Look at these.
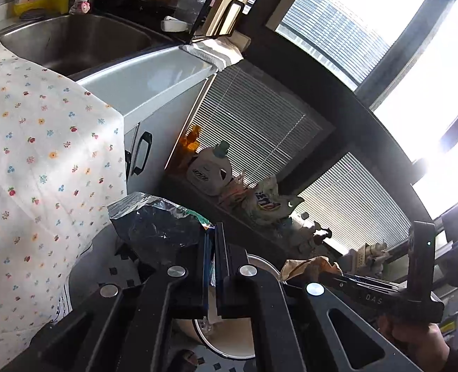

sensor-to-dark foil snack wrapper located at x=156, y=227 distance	4.9in
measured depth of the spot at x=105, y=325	1.9in
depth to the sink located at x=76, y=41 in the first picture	14.2in
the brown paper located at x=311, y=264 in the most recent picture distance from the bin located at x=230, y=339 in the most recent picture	15.3in
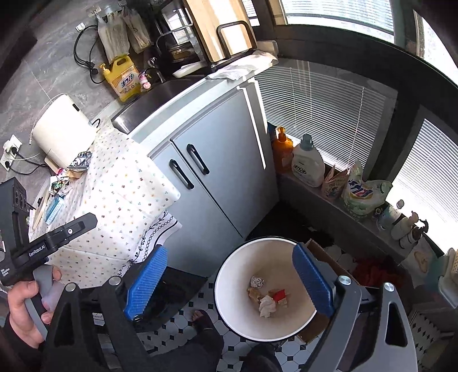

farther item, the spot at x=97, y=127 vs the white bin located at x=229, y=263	The spot at x=97, y=127
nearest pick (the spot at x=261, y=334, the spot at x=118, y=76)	The spot at x=261, y=334
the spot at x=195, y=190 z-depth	21.6in
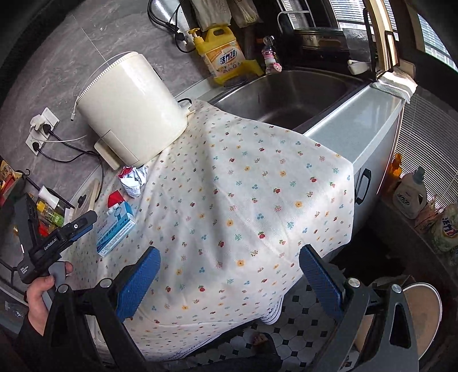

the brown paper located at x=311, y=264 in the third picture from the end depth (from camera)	10.3in
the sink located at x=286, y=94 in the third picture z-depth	19.4in
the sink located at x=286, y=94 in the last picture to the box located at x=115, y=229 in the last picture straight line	23.8in
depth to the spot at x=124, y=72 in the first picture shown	10.1in
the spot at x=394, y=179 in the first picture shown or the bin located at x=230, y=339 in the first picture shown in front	The bin located at x=230, y=339 in the first picture shown
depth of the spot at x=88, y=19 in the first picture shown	13.1in
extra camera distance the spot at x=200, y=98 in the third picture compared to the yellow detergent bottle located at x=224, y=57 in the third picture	3.8in
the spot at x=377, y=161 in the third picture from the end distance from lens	26.4in
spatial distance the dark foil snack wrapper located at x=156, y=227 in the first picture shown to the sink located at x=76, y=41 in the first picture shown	23.0in
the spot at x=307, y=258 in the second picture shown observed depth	3.4in
